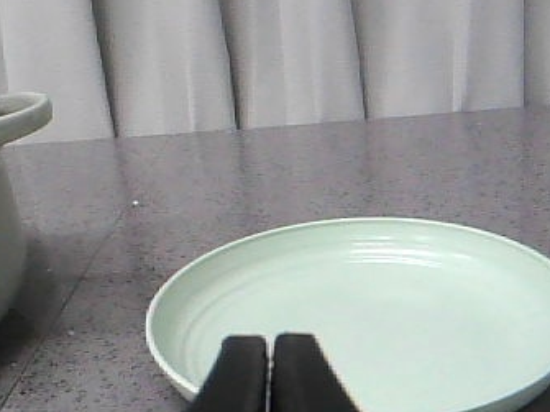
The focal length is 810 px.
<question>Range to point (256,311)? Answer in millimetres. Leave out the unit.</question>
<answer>420</answer>
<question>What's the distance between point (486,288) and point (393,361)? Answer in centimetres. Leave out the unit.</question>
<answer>7.5</answer>
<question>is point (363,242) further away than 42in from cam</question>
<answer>No.</answer>
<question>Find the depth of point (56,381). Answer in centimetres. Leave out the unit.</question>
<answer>39.0</answer>
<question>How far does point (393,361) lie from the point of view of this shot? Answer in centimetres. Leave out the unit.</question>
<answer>36.8</answer>
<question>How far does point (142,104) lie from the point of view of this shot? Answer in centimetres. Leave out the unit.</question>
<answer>82.1</answer>
